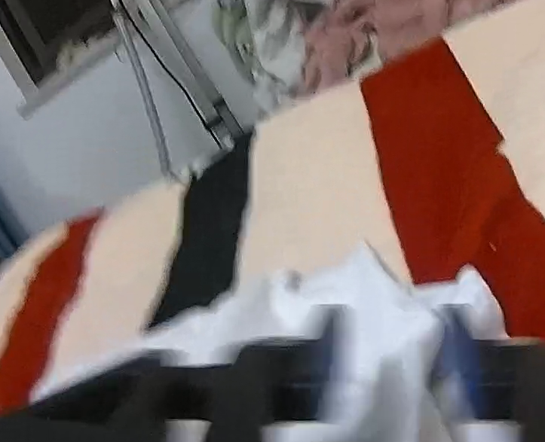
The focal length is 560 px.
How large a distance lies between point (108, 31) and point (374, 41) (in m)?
0.98

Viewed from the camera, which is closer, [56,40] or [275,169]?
[275,169]

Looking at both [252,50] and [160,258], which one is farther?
[252,50]

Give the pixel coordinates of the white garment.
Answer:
[376,314]

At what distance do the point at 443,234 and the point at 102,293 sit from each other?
12.50 inches

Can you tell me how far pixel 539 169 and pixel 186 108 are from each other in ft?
4.26

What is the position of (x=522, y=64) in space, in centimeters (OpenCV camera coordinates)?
(19.4, -12.4, 39.8)

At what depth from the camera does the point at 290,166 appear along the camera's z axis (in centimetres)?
48.0

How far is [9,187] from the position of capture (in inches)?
73.87

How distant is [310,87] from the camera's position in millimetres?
1118

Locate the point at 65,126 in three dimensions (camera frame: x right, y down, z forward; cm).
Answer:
(-70.0, -29.7, 176.5)

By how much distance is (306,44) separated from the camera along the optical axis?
112.9cm

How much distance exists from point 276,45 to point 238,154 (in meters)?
0.68

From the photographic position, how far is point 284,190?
1.488 ft

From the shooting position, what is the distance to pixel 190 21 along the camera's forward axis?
149.8 centimetres

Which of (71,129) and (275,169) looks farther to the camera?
(71,129)

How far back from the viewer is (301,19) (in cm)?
111.7

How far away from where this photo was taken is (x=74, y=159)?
181.1 centimetres
